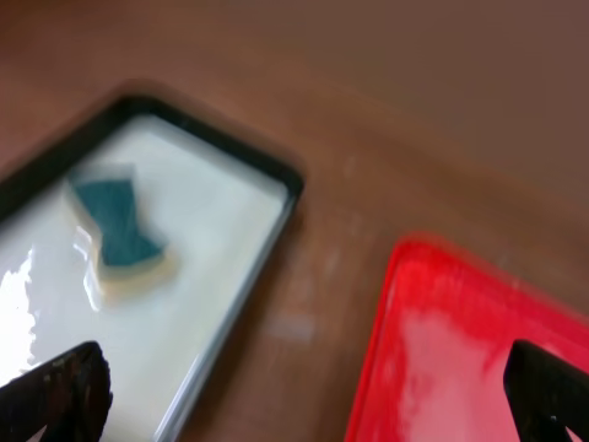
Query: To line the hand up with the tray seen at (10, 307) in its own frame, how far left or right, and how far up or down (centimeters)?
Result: To line the gripper up with the tray seen at (10, 307) in its own frame, it should move 18.9 centimeters left and 8.7 centimeters down.
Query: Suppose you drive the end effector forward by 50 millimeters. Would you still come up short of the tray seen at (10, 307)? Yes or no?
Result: yes
